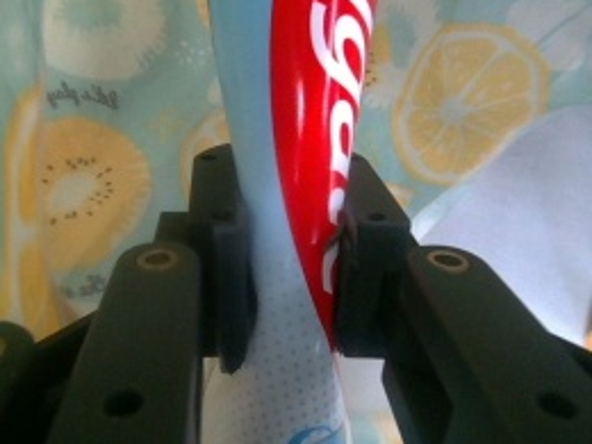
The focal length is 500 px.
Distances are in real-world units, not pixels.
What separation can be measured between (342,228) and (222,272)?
24 millimetres

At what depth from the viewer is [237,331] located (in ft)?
0.288

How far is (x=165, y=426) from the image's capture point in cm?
4.9

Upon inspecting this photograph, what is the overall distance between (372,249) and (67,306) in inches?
3.47

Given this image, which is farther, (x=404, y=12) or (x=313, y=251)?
(x=404, y=12)

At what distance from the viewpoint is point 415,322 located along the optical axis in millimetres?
77

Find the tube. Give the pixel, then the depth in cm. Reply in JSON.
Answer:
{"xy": [301, 133], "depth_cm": 8.6}

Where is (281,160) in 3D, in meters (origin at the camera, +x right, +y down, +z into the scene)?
(-0.003, -0.011, 0.087)

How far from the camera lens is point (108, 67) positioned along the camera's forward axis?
14.3cm

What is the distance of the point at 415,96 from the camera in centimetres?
18.0

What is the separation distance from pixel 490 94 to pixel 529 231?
51mm

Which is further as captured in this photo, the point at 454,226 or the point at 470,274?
the point at 454,226

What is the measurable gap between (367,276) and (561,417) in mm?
38

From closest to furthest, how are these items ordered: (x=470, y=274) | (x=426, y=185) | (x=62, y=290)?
(x=470, y=274) → (x=62, y=290) → (x=426, y=185)

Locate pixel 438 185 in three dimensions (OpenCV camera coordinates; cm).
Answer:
(4.9, -1.3, 18.0)

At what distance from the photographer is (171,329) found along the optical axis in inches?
2.49

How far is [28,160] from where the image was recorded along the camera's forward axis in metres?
0.134

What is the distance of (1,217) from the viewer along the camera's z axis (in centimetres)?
13.0
